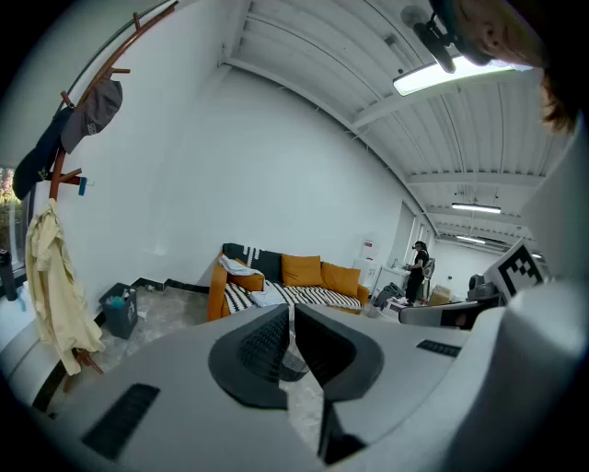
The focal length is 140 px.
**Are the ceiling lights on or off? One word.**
On

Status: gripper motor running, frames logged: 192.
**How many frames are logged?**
192 frames

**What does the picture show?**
A fisheye view from a gripper of a white-walled room with a sofa, a coat stand, a bin and people.

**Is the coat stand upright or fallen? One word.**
Upright

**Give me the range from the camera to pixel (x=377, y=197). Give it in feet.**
7.4 ft, roughly.

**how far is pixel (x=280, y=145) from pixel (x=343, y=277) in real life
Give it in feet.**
Close to 5.7 ft.

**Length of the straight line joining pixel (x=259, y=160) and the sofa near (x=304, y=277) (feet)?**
About 4.5 ft apart.

